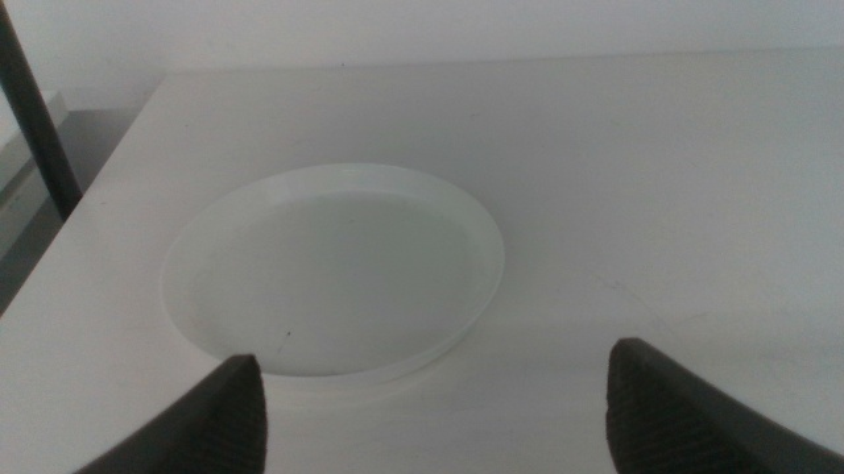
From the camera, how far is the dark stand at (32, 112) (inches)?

It's 14.7 inches away.

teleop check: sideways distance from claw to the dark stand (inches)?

9.7 inches to the left, roughly.

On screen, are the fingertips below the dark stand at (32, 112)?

Yes.

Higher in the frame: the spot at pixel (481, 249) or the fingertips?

The spot at pixel (481, 249) is higher in the frame.

